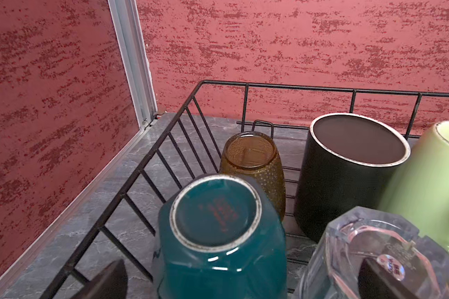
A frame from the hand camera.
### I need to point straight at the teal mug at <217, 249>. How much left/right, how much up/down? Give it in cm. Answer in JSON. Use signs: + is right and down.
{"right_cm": -1.1, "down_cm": -0.1}

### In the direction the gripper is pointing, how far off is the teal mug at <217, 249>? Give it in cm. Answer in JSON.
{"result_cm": 0.8}

